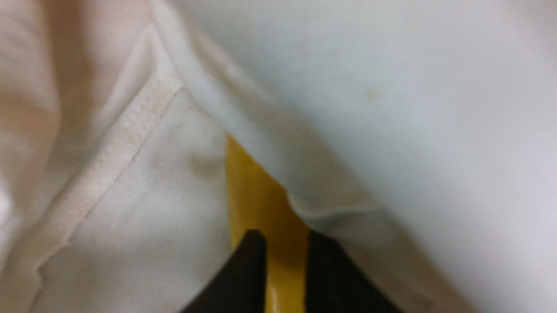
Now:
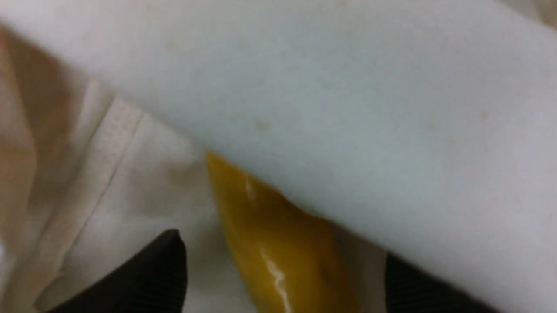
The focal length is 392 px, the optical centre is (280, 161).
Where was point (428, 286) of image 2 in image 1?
on the gripper
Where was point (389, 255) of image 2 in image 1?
on the gripper
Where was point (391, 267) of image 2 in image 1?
on the gripper
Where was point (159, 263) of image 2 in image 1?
on the gripper
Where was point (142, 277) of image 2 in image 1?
on the gripper
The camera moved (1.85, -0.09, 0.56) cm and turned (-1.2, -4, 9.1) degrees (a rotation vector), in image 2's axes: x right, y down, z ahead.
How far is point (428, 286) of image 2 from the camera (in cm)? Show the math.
Same point in image 1: it moves with the camera, so can't triangulate
Depth by eye ≈ 9.1 cm
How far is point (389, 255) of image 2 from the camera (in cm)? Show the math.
Same point in image 1: it moves with the camera, so can't triangulate
Depth by eye ≈ 11.7 cm
